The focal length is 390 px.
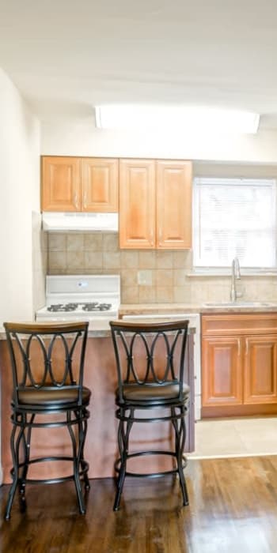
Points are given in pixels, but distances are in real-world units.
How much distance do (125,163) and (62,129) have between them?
657 mm

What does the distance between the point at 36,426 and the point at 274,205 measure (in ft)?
10.6

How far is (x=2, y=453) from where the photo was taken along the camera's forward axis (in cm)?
226

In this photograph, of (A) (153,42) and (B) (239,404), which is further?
(B) (239,404)

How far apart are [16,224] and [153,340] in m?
1.32

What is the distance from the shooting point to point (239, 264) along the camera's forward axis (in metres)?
3.97

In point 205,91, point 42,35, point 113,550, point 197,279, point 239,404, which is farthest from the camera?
point 197,279

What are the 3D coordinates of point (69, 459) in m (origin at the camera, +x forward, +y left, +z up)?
(2.11, 0.38, -1.00)

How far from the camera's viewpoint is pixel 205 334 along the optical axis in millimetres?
3309

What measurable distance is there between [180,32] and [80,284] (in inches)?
93.8

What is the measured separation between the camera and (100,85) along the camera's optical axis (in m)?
2.75

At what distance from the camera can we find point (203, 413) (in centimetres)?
335

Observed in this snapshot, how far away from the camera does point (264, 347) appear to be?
3379 mm

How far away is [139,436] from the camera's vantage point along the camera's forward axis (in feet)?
7.80

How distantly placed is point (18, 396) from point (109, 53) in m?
2.02

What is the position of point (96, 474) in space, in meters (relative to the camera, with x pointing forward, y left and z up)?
(2.36, 0.25, -1.21)

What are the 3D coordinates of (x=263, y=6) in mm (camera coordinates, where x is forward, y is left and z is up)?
(1879, -605, 1311)

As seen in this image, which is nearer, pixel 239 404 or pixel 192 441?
pixel 192 441

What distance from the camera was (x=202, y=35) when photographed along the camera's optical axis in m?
2.11

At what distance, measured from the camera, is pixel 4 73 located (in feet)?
8.36

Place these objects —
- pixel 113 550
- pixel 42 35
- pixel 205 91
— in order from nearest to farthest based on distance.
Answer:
pixel 113 550, pixel 42 35, pixel 205 91

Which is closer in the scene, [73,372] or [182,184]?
[73,372]

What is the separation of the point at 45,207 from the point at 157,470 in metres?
2.36
